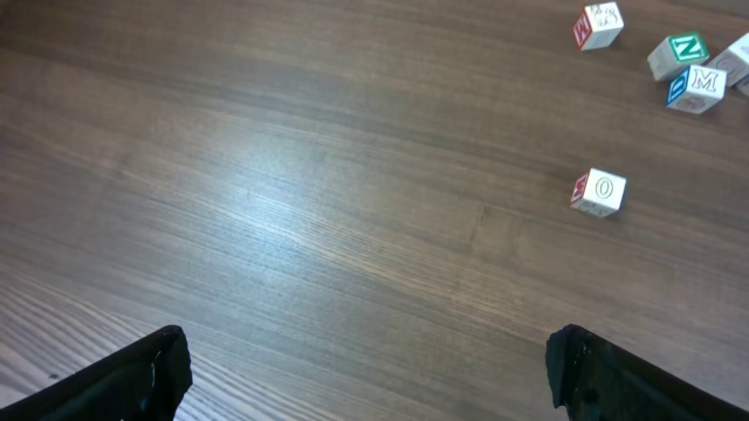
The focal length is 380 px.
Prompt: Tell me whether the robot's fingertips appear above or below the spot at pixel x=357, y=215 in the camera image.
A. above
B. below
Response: B.

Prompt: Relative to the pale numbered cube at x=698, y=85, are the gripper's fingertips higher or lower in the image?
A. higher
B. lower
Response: B.

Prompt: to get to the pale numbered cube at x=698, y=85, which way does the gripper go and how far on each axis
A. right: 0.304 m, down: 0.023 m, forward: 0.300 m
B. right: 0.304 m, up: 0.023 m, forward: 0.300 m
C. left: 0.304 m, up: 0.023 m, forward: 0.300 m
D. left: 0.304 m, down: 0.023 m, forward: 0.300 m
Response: B.

